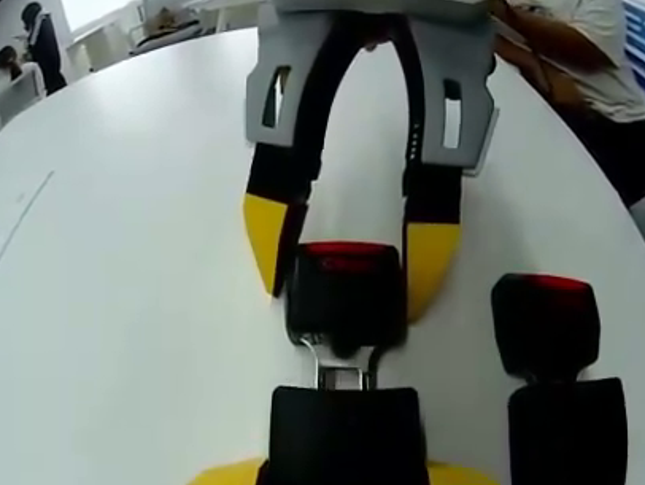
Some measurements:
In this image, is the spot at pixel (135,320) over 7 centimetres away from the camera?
yes
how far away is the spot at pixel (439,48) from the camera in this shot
10.5 centimetres.
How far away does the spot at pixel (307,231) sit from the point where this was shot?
Around 19.1 centimetres.
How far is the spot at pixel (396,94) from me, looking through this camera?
About 31.1 centimetres.
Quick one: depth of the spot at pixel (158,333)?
Depth: 15.4 centimetres.
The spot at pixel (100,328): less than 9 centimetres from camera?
no
